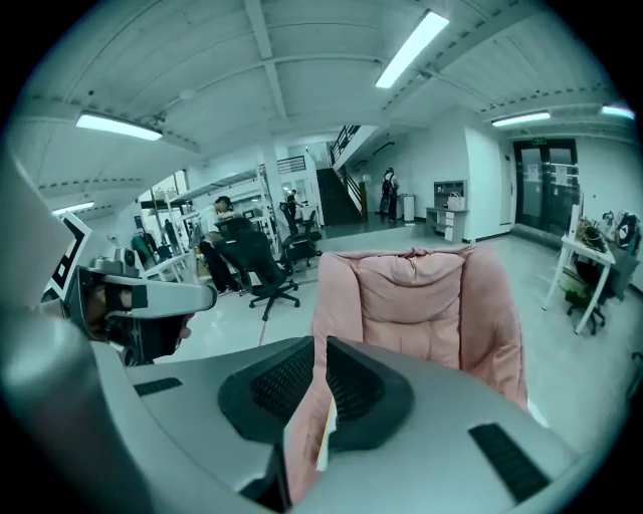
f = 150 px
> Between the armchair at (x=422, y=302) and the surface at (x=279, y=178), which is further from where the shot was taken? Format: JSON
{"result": "surface at (x=279, y=178)"}
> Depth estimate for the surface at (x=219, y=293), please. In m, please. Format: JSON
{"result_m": 2.145}
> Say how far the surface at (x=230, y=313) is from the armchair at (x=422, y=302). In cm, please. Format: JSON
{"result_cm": 203.7}
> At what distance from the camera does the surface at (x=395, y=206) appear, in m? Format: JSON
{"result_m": 3.899}
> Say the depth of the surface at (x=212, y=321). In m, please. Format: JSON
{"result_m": 1.595}
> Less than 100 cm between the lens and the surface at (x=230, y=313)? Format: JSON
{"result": false}
